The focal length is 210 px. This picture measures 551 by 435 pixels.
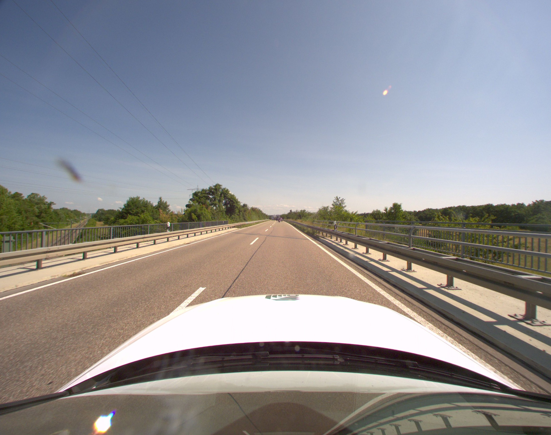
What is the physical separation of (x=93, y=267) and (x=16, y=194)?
9626cm

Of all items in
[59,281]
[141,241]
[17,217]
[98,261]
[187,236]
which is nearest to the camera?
[59,281]

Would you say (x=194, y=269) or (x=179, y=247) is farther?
(x=179, y=247)

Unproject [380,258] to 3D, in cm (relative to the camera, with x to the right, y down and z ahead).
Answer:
(353, 146, 719)

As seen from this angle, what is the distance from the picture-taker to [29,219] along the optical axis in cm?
6685

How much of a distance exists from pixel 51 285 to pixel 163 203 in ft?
238

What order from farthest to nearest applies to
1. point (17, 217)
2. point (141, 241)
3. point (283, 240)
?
point (17, 217)
point (283, 240)
point (141, 241)

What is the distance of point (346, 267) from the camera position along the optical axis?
6.24 metres

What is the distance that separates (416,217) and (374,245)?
2649 inches

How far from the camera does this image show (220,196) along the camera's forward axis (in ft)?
144

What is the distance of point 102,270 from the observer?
6147mm

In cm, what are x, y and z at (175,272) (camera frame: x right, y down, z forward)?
(-302, 160, 597)

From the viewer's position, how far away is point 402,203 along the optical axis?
4871 centimetres

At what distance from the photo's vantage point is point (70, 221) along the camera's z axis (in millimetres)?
46402

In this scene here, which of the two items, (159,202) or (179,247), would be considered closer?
(179,247)

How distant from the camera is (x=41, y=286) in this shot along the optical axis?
15.6ft

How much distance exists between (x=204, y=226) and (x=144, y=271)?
1543 centimetres

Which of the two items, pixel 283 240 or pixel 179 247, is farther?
pixel 283 240

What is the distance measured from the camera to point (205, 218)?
29.0 m

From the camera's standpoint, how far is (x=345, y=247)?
32.8ft

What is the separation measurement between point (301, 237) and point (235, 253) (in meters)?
8.24

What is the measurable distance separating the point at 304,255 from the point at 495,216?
38.4ft

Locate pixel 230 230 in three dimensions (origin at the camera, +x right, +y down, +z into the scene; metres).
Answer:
(-6.04, 1.72, 25.32)
